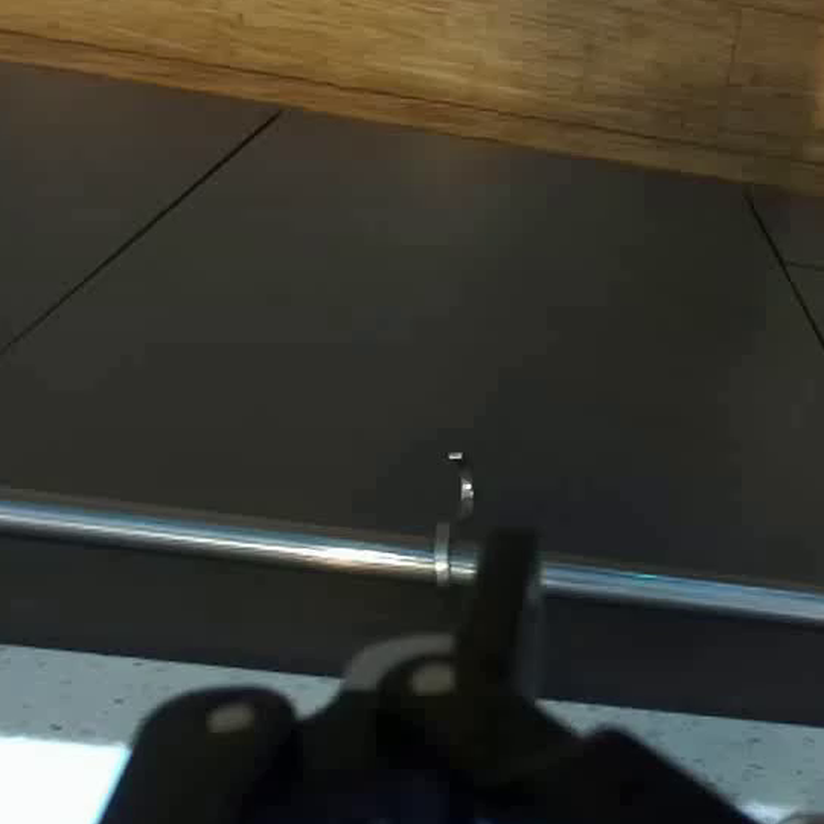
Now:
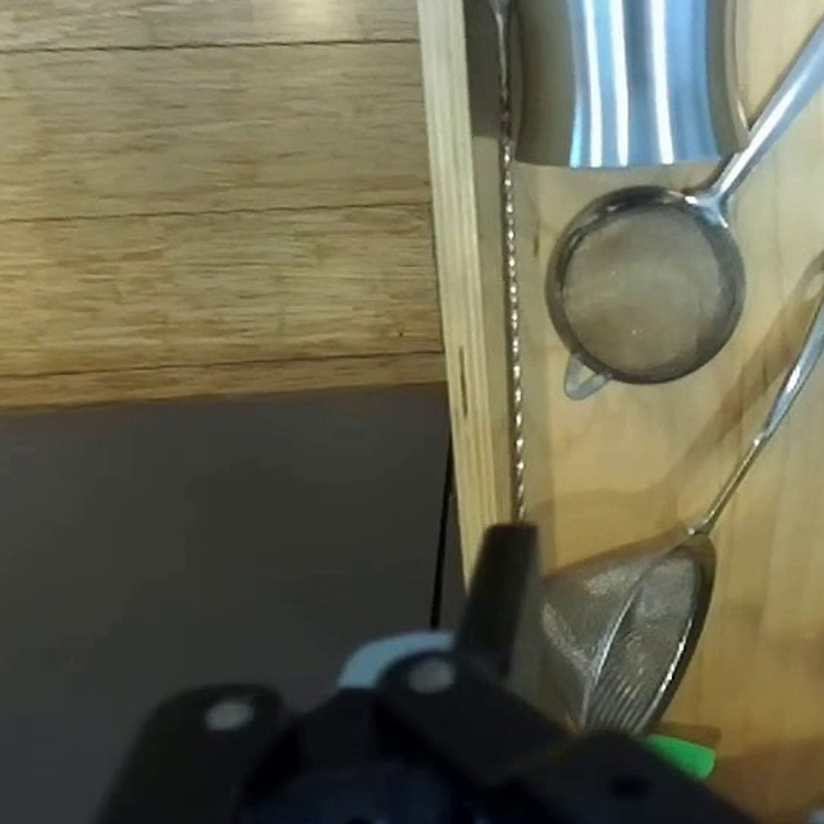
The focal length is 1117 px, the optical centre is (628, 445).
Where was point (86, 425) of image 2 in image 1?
[417, 143]
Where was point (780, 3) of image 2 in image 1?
out of view
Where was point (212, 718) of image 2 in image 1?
on the gripper
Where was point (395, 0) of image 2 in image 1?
out of view
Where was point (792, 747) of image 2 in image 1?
out of view
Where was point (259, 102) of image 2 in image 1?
out of view
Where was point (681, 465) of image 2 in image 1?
out of view
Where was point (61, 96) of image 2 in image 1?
out of view
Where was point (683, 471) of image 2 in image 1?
out of view
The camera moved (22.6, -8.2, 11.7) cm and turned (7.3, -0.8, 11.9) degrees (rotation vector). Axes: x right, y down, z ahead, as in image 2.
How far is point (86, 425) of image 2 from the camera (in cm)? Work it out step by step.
Match in image 1: (417, 143)
Lens distortion: small
Corrected for the turn = (417, 143) rotated by (-7.3, 0.8, -11.9) degrees = (396, 338)
Parallax in x = 396 - 86 = 310 px
Pixels from centre = 396 - 628 = -232 px
Depth = (focal length * move right - pixels from centre * move ahead) / parallax = (1117 * 22.6 - (-232) * 11.7) / 310 = (25244.2 - (-2714.4)) / 310 = 27958.6 / 310 = 90.2 cm
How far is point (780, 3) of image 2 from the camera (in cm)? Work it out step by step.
Match in image 1: out of view, so can't triangulate
Depth by eye: about 40.4 cm
